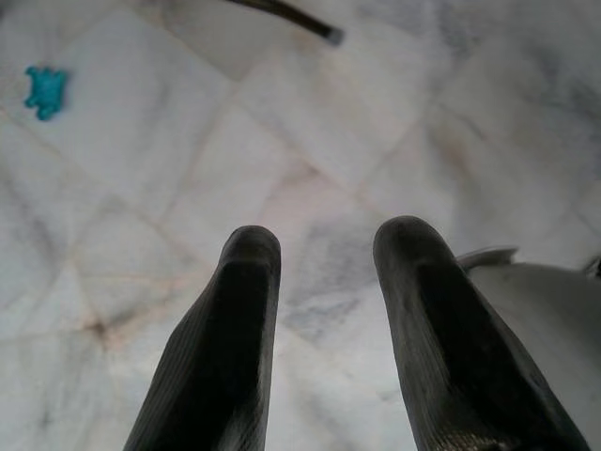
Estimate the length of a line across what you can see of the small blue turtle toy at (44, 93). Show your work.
Physical span ≈ 11.1 cm
Edge pixels: (42, 120), (46, 68)
Span in the image = √((46 − 42)² + (120 − 68)²) = 52 px
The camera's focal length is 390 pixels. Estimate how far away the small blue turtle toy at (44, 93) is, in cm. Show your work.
Distance = focal length × physical span ÷ span in the image = 390 × 11.1 ÷ 52 = 83.2 cm
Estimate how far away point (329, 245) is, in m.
0.663
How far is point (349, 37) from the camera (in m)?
0.639
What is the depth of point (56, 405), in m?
0.767
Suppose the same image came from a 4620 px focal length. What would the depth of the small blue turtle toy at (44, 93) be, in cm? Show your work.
Distance = focal length × physical span ÷ span in the image = 4620 × 11.1 ÷ 52 = 986.2 cm
